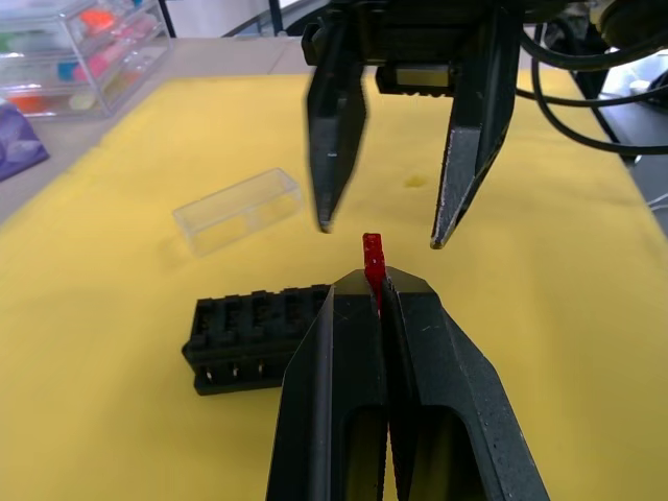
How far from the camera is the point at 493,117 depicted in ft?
0.351

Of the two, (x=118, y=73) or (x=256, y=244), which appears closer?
(x=256, y=244)

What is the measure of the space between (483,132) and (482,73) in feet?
0.073

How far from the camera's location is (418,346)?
0.066 meters

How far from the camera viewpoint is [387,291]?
8.2 cm

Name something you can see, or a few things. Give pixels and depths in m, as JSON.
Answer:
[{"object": "red fuse", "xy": [373, 261], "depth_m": 0.090}, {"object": "fuse box", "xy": [251, 336], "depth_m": 0.201}]

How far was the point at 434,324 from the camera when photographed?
7.0 cm

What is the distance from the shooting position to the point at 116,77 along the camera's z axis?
546mm

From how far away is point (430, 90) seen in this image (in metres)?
0.157

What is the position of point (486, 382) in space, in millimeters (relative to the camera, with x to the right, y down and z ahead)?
(25, 21, 63)

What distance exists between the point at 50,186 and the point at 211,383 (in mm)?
294

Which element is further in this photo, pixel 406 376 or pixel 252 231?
pixel 252 231

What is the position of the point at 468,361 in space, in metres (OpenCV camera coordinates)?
(0.023, 0.018, 0.066)

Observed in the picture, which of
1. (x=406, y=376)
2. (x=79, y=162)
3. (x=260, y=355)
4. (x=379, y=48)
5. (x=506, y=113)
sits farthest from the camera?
(x=79, y=162)

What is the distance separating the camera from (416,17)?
0.133m

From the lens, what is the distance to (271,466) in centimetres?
5.5

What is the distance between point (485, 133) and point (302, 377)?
7.8cm

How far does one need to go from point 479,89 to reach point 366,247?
0.058 metres
